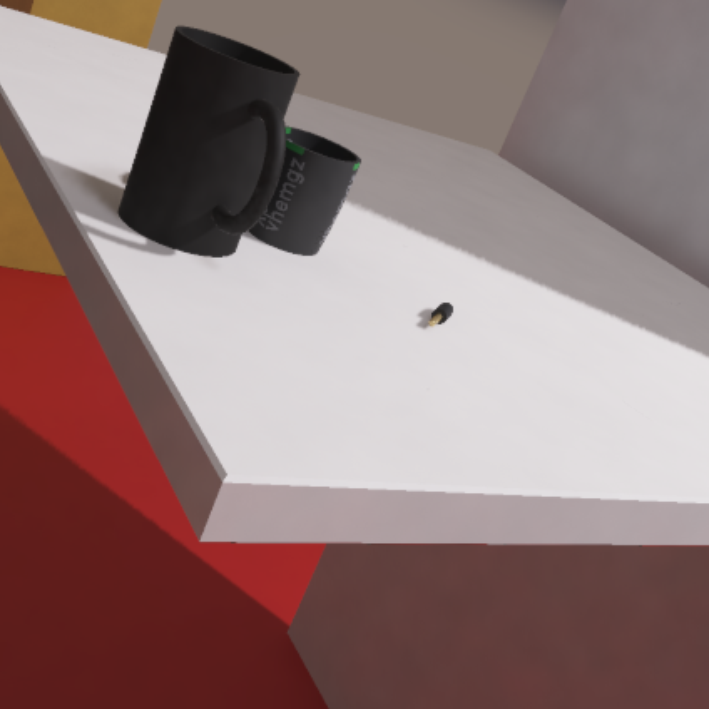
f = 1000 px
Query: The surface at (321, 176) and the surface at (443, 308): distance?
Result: About 4.1 inches.
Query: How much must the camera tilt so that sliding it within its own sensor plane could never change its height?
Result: About 69°.
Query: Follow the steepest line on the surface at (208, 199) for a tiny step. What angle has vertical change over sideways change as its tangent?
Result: About 89°.
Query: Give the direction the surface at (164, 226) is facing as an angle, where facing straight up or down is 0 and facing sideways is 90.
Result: About 90°.
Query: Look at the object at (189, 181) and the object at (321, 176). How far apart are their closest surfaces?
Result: About 0.7 inches.
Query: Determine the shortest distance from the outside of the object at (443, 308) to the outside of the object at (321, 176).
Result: About 3.2 inches.
